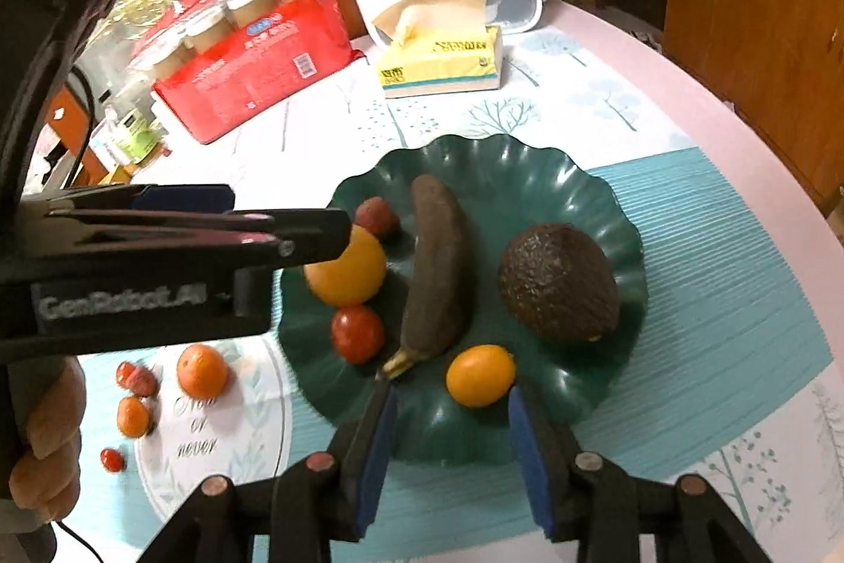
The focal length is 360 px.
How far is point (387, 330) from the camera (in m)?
0.224
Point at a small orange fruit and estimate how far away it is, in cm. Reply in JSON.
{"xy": [202, 367], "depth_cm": 21.1}
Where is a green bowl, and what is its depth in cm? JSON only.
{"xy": [508, 185], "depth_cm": 25.9}
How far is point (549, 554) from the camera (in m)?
0.153
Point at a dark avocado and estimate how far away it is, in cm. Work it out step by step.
Pixel: (555, 276)
Endpoints: (558, 223), (558, 341)
Span in the image = 341 - 223 = 118 px
Physical span ~ 6.0 cm
Distance = focal length * physical span / span in the image = 360 * 6.0 / 118 = 18.3 cm
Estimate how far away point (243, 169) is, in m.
0.369
